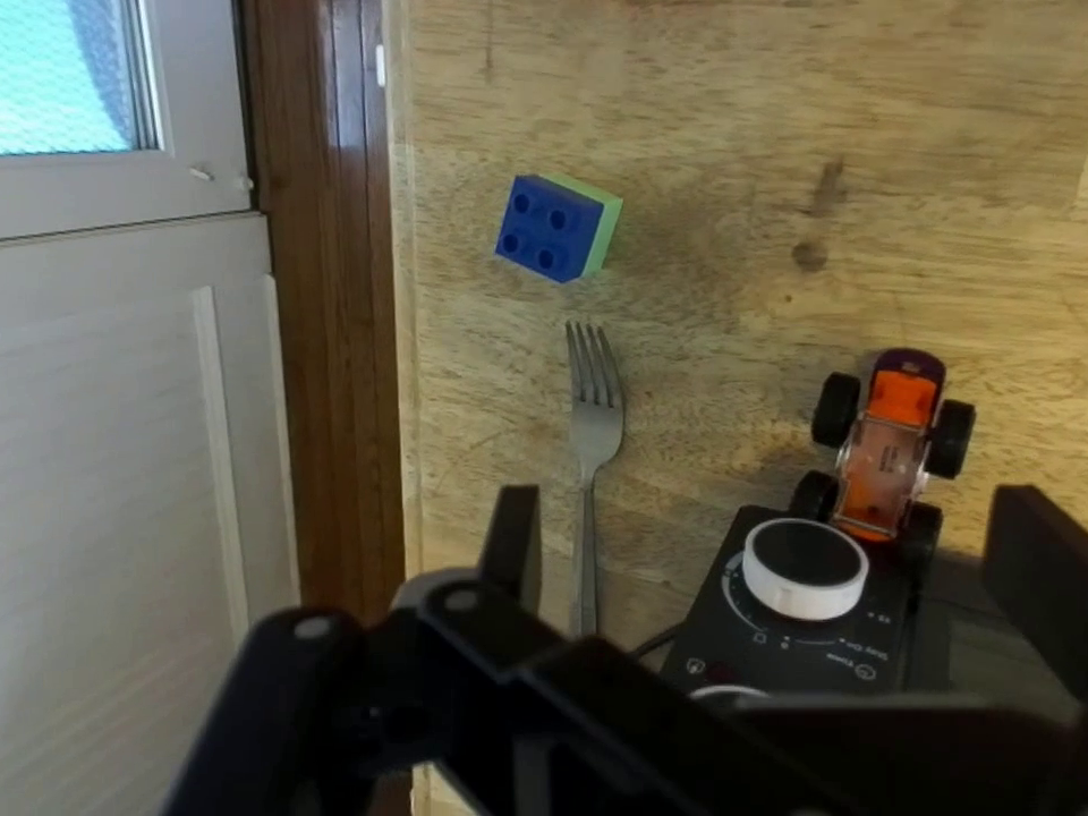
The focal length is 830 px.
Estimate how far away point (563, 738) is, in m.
0.090
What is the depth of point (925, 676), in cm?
27.0
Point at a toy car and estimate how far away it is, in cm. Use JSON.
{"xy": [900, 438], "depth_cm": 30.8}
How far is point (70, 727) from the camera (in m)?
1.430
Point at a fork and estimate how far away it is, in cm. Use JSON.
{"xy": [597, 398], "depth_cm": 38.0}
